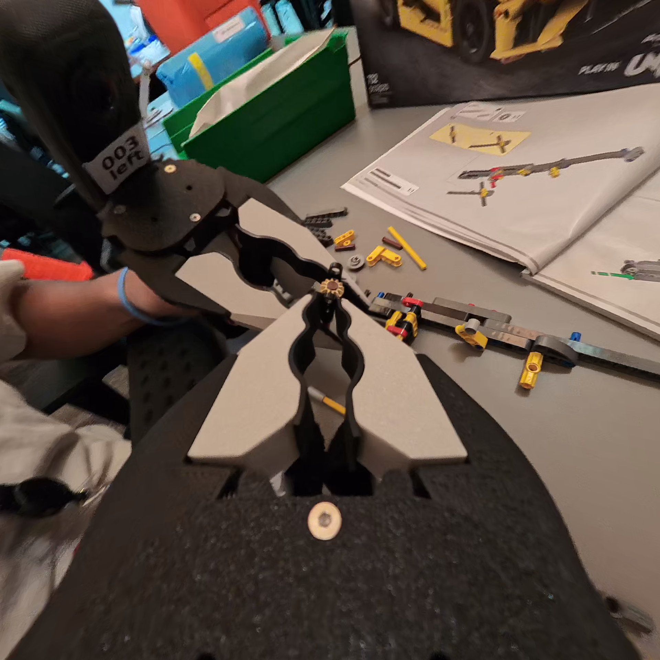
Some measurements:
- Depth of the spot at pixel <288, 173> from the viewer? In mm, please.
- 447 mm
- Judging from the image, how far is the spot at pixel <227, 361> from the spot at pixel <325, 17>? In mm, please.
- 4026 mm
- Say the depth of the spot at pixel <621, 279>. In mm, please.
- 185 mm
